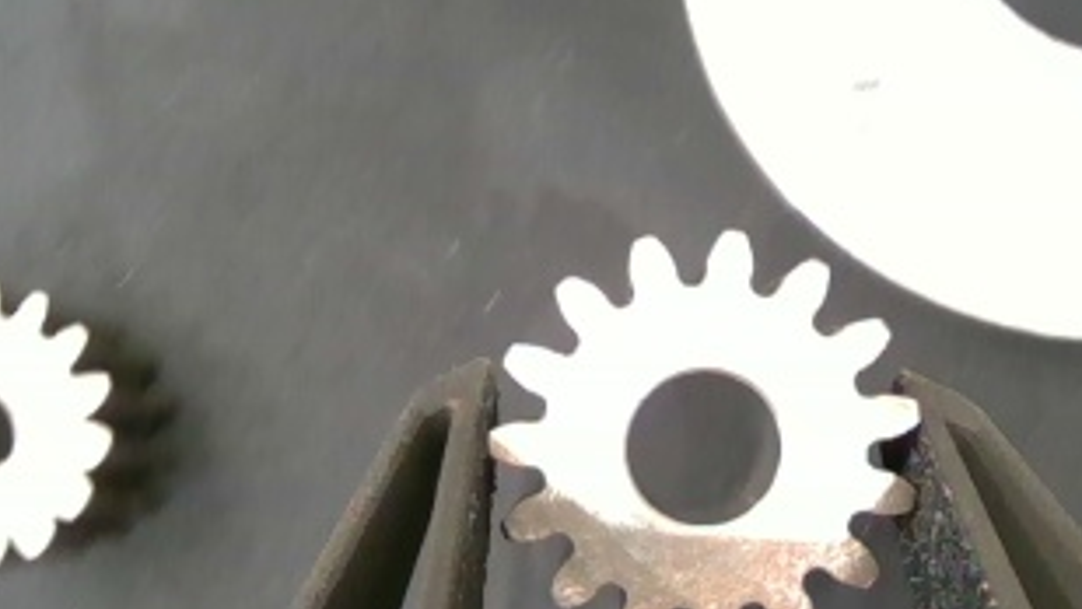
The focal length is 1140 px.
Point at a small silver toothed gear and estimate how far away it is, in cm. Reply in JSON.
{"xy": [702, 568], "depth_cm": 11.0}
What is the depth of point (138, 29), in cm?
19.4
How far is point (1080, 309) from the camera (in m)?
0.181
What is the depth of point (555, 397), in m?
0.111
